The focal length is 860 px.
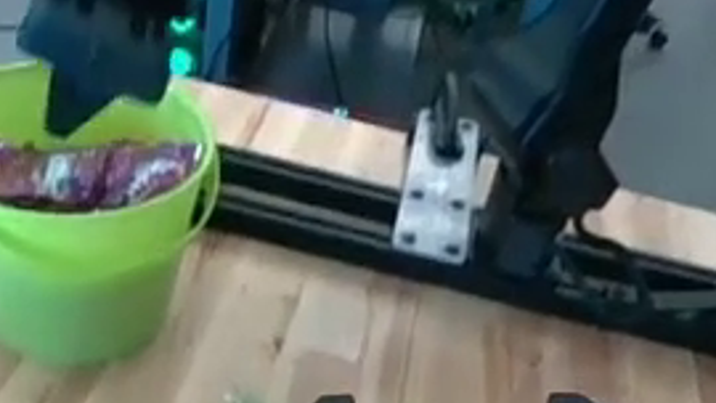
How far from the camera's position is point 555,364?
0.54 metres

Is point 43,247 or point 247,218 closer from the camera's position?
point 43,247

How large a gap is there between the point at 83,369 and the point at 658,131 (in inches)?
104.19

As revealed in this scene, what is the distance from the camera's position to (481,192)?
647mm

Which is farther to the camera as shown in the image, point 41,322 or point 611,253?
point 611,253

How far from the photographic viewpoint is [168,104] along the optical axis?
0.50 meters

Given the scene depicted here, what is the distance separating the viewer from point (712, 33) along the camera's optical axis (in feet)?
11.99

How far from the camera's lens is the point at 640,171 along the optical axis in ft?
8.59

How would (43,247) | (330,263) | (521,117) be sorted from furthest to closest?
1. (330,263)
2. (521,117)
3. (43,247)

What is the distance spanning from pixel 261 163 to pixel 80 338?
220 mm

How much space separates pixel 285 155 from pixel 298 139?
25mm

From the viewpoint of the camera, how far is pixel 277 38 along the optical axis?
2.61 metres

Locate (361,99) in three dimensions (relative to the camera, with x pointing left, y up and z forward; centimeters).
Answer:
(-1.3, 28.1, 245.5)

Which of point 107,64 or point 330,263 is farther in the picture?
point 330,263

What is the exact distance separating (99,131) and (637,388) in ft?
1.21

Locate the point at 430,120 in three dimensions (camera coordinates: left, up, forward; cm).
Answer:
(-6.0, 6.5, 71.4)

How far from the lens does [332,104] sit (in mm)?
2389

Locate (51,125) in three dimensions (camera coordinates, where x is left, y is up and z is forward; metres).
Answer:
(0.151, 0.036, 0.434)

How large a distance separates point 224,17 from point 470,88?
4.624 ft

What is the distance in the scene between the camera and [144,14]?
0.35 meters

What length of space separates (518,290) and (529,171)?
10.0 centimetres

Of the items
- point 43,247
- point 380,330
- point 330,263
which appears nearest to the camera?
point 43,247

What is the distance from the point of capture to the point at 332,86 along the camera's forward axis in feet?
8.16
